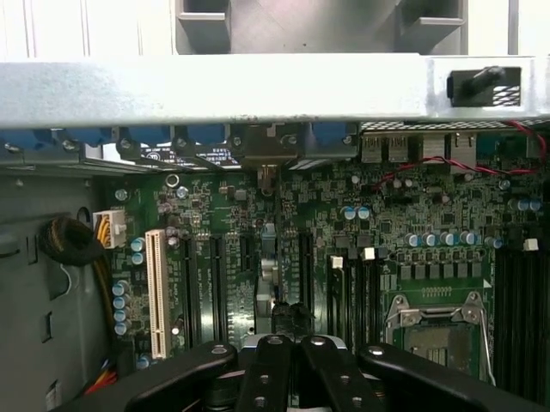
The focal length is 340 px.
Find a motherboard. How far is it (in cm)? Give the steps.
Position in the image: (387, 259)
Edge pixels: (121, 248), (497, 262)
Apparent size = √((497 - 121)² + (262 - 248)²) = 376 px
Physical size ≈ 26.9 cm
Depth = focal length · physical size / apparent size = 340 · 26.9 / 376 = 24.3 cm
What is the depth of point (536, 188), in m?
0.245
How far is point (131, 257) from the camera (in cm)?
23.3
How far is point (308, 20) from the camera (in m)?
0.245
